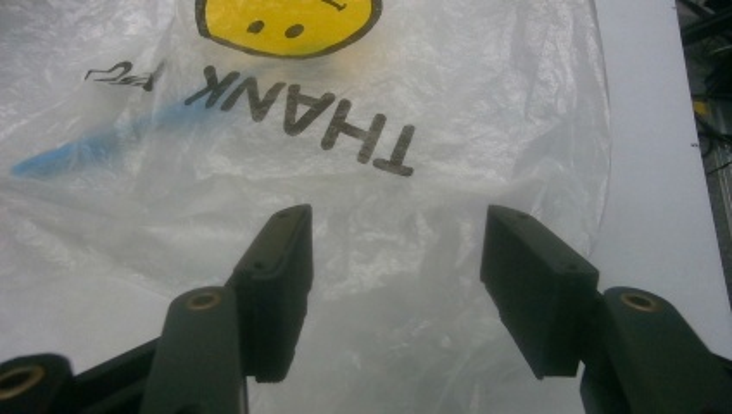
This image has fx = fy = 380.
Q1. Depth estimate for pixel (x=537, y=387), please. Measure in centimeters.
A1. Roughly 13.7 centimeters

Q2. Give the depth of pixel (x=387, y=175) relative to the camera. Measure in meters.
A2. Roughly 0.189 meters

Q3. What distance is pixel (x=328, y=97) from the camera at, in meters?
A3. Roughly 0.219 meters

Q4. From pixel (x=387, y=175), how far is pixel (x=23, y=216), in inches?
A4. Roughly 7.4 inches

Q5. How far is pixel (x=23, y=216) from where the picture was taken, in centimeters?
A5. Roughly 19.1 centimeters

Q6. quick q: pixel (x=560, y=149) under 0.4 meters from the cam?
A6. Yep

